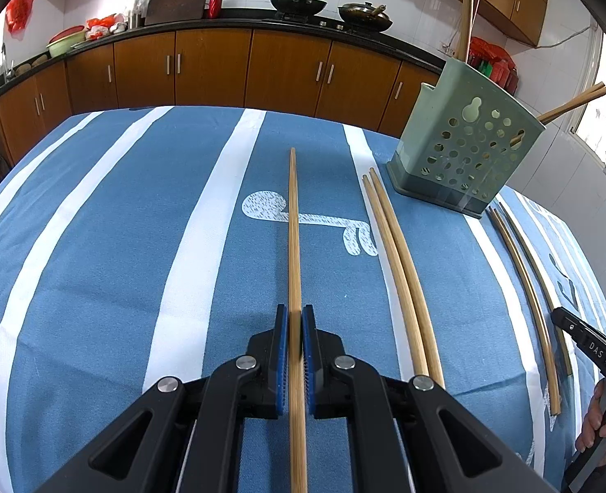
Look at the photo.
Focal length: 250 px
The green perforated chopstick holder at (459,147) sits 18.7cm from the camera.
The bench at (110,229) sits 13.8cm from the camera.
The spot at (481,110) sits 15.2cm from the camera.
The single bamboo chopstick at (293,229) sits 16.6cm from the camera.
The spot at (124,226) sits 14.2cm from the camera.
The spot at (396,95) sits 113.6cm from the camera.
